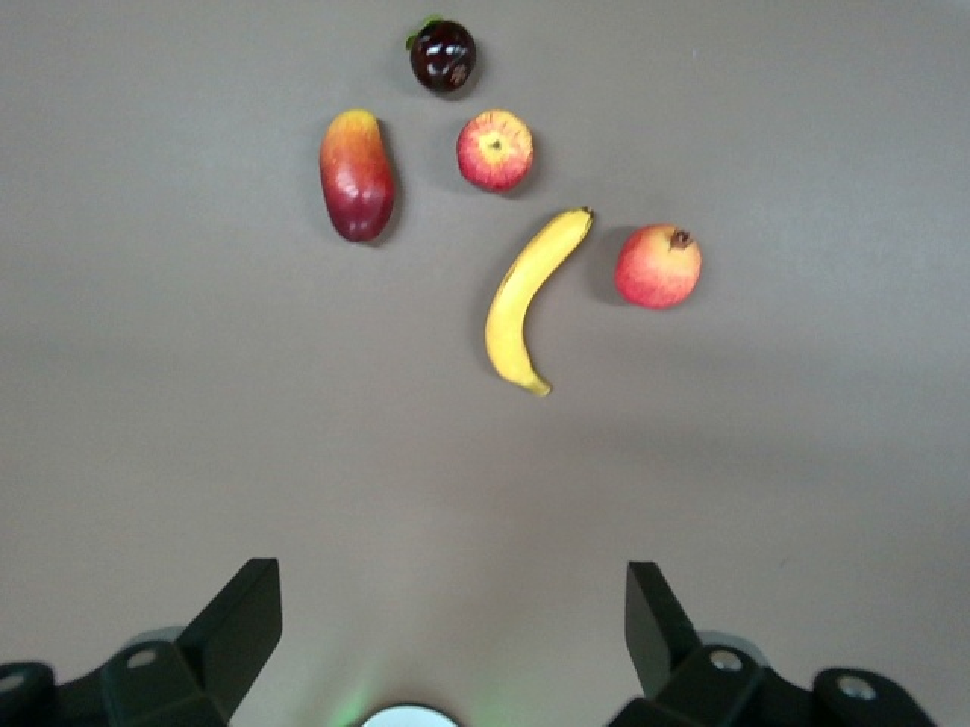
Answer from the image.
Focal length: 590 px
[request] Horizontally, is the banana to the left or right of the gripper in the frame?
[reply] right
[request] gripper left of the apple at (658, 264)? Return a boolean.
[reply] True
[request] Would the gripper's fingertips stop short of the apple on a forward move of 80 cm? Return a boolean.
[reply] False
